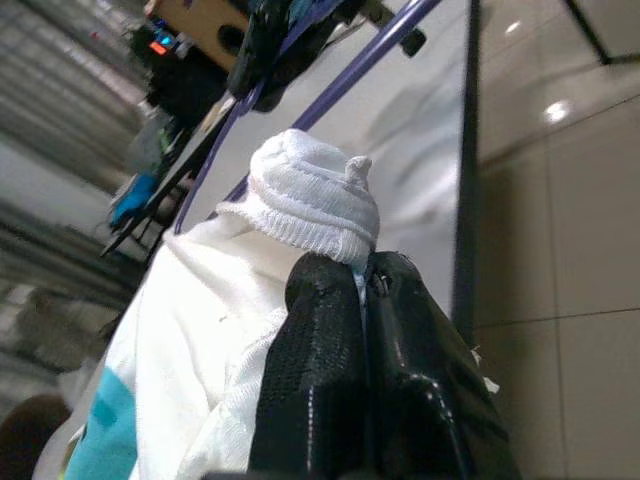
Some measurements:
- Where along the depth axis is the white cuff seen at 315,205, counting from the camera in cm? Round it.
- ~9 centimeters.
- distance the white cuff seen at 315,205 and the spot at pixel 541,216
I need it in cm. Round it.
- ~96 centimeters.
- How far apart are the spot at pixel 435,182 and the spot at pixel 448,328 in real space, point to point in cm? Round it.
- ~18 centimeters.
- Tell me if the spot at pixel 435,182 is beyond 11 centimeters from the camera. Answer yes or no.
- Yes.
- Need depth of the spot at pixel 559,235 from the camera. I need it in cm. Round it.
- ~86 centimeters.
